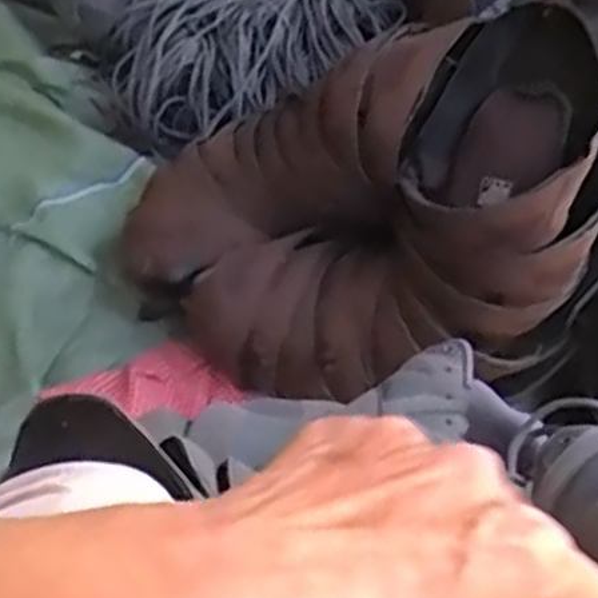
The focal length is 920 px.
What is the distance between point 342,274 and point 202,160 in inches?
7.47

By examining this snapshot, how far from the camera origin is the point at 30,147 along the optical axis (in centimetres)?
105.4

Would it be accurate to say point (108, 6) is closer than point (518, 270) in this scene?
No

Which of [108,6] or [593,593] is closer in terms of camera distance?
[593,593]

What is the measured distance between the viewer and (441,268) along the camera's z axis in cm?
76.0

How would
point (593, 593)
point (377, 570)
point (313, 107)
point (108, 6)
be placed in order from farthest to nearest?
point (108, 6) > point (313, 107) > point (593, 593) > point (377, 570)

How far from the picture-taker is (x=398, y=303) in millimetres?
774

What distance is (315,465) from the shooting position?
233 millimetres

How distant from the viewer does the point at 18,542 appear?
0.203m

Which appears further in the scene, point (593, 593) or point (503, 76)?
point (503, 76)

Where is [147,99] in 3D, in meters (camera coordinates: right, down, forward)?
(-0.166, -0.219, 1.011)

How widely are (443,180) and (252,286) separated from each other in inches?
7.48

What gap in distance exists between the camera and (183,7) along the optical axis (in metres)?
1.046

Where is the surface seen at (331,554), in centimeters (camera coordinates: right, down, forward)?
(0.7, 5.7, 20.4)

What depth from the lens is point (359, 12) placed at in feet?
3.565

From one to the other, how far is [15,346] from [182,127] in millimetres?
321

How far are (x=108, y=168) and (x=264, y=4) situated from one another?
0.263m

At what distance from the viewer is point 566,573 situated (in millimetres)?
222

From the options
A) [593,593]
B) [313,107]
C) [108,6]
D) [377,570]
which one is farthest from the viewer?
[108,6]

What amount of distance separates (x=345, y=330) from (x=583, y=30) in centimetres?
31.3

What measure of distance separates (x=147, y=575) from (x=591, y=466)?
12.27 inches

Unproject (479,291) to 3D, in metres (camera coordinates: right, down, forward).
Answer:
(0.147, -0.006, 0.754)

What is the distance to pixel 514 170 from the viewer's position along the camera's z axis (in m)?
0.761
